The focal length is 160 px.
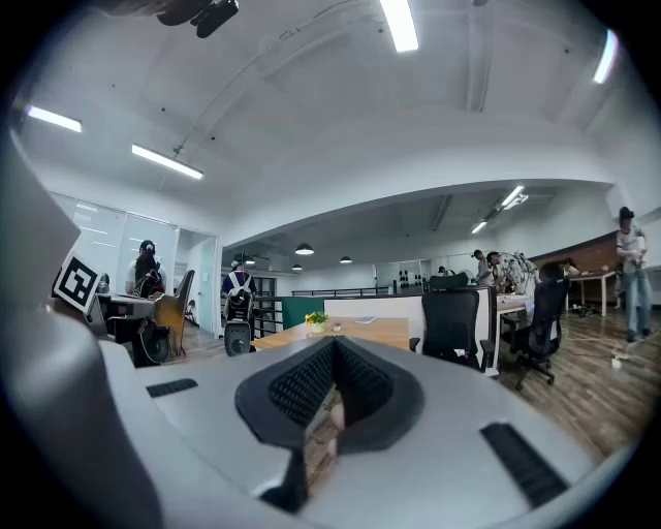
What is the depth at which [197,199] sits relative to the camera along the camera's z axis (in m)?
2.83

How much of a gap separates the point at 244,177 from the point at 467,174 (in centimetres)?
417.8

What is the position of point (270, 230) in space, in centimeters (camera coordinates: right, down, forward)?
(-112.4, -52.0, 257.3)

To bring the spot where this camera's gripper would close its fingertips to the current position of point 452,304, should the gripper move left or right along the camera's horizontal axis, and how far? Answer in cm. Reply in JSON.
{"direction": "right", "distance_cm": 105.1}

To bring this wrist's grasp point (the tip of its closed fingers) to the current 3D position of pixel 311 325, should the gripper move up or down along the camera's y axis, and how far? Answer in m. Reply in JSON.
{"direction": "down", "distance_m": 0.472}

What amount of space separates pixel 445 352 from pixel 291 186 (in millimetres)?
2966

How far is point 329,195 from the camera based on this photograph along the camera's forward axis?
2062 millimetres

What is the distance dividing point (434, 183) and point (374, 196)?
28.02 inches

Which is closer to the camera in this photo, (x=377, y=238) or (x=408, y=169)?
(x=408, y=169)

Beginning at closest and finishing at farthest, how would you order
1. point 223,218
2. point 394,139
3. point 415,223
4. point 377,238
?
point 394,139, point 223,218, point 415,223, point 377,238

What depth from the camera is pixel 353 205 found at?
189.0cm

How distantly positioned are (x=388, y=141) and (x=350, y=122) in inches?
33.72

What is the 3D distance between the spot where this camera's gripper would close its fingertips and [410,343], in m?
1.25

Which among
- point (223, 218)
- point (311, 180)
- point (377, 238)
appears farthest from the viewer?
point (377, 238)

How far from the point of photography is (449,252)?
4.57 m

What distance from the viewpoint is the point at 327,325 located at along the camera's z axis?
1.33 metres

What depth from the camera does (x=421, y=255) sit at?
4962 millimetres

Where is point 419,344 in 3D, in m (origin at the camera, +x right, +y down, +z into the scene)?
(0.845, 0.833, 1.323)

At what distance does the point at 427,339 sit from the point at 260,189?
3.60m

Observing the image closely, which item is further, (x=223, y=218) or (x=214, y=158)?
(x=223, y=218)

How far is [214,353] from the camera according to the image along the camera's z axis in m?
2.01

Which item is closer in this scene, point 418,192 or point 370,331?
point 370,331

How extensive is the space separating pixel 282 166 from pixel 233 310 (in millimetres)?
2594

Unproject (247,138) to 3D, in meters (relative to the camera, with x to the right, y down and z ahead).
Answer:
(-1.632, -2.280, 2.244)

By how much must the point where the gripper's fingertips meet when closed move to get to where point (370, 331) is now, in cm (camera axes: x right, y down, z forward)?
(28.7, 50.0, 103.8)

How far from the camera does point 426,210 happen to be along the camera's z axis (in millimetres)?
4277

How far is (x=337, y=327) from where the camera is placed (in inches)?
46.33
